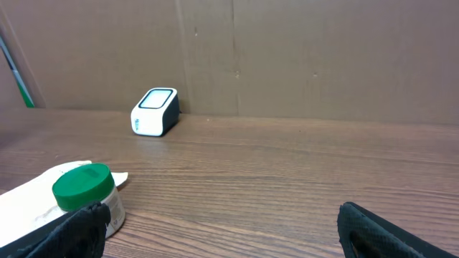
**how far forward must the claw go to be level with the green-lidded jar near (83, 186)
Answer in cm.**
15.1

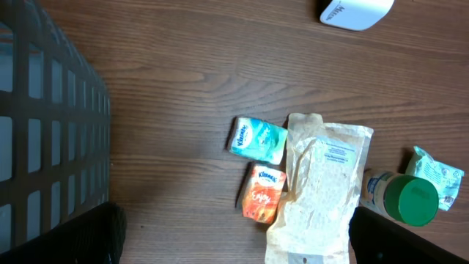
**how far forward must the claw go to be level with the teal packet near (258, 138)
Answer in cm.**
22.2

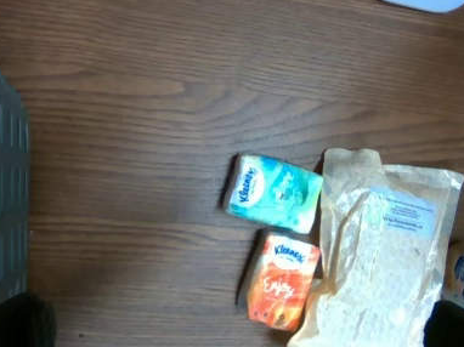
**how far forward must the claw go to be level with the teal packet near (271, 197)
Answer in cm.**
21.6

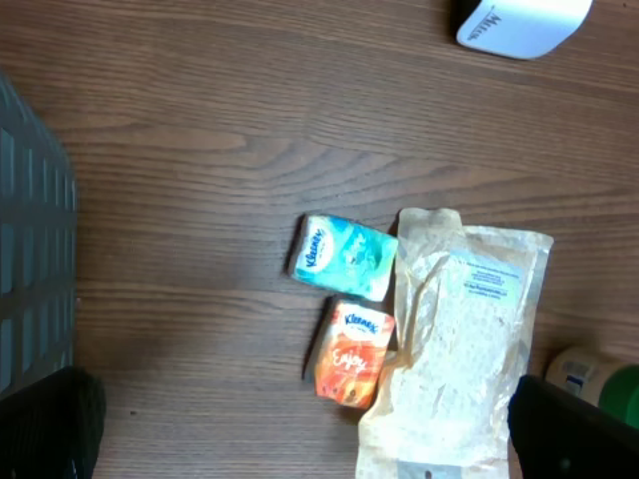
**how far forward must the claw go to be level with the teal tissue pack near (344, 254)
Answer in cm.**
21.9

